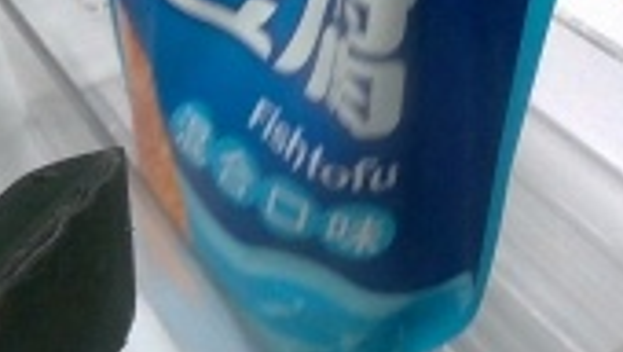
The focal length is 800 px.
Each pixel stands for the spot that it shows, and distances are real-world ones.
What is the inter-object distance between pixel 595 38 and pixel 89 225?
1.164ft

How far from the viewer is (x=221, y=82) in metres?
0.156

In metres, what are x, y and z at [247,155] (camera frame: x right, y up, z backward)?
(-0.013, 0.004, -0.161)

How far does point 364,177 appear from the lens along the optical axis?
5.84 inches

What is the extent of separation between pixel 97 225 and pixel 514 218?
24.2cm

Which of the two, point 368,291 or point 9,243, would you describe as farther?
point 368,291

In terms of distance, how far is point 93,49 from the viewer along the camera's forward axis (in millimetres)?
361

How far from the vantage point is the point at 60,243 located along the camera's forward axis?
7.8 cm

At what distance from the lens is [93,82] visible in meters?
0.363

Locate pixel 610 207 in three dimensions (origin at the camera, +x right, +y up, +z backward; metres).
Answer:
(0.119, -0.012, -0.310)

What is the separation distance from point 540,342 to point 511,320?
0.49 inches

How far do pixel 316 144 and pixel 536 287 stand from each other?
16.3cm

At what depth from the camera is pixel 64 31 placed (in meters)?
0.347

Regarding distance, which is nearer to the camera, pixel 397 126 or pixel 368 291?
pixel 397 126

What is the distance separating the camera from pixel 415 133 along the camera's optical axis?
0.143 m

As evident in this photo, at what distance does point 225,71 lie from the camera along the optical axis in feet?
0.506

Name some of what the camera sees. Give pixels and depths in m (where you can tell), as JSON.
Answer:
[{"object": "pouch", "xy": [353, 34]}, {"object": "tray", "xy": [610, 273], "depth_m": 0.286}]
